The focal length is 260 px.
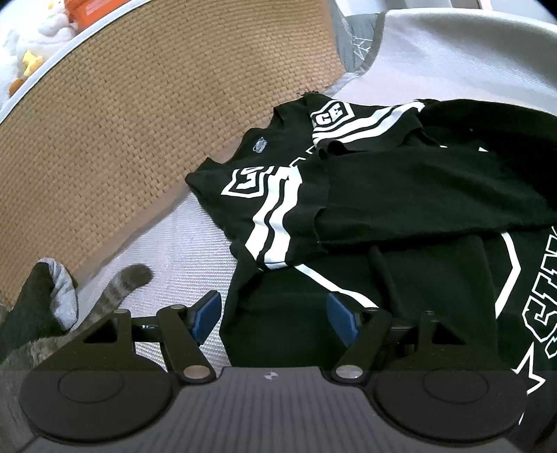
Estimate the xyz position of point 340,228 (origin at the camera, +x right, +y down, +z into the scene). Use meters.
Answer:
(0.059, -0.008, 0.247)

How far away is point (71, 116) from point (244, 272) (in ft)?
1.357

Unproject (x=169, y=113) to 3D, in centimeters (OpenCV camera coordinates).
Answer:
(-19.3, -21.8, 39.6)

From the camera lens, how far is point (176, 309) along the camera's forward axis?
0.099m

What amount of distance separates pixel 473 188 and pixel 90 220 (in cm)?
57.4

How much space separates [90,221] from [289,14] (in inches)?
23.20

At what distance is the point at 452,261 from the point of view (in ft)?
0.593

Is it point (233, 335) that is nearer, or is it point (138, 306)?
point (233, 335)

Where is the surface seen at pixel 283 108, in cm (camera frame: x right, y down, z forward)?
(1.0, -25.1, 46.8)

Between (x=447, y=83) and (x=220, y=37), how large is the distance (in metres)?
0.453

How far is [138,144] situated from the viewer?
15.32 inches

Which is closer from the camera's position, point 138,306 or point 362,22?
point 138,306

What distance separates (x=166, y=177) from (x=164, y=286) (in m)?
0.210

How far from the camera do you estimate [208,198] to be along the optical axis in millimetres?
388

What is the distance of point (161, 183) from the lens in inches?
16.81

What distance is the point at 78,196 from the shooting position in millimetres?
365

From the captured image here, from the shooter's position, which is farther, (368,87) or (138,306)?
(368,87)

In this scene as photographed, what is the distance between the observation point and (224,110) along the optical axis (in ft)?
1.430

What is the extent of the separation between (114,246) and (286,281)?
366 millimetres

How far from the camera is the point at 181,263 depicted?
1.100ft

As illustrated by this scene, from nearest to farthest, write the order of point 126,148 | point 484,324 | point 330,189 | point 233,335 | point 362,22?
point 484,324
point 233,335
point 330,189
point 126,148
point 362,22

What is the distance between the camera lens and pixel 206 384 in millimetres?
58

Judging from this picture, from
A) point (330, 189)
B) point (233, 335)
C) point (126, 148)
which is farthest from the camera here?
point (126, 148)
